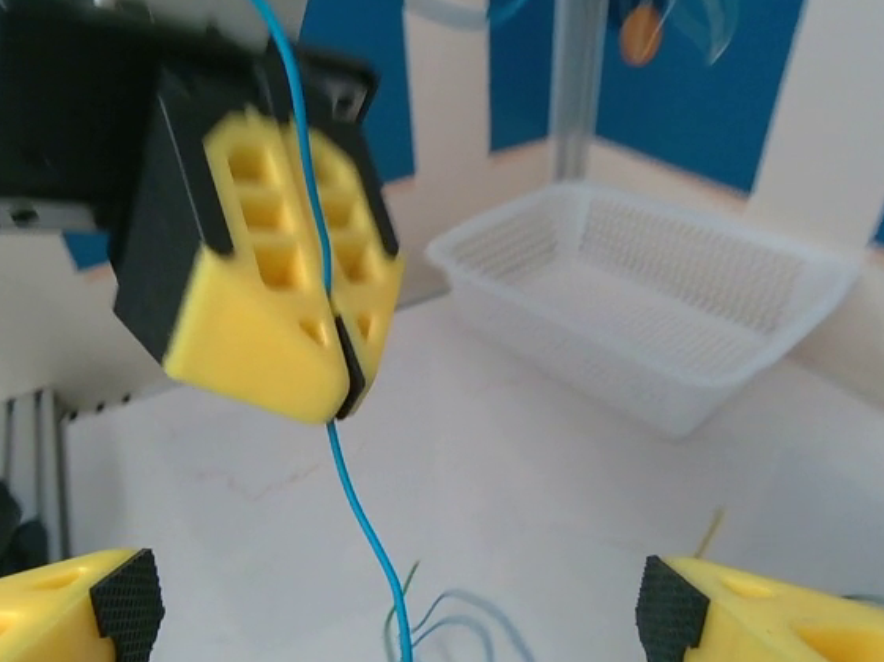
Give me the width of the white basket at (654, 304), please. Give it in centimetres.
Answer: It's about 34.8 centimetres across.
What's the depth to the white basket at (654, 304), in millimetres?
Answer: Roughly 712 millimetres from the viewpoint.
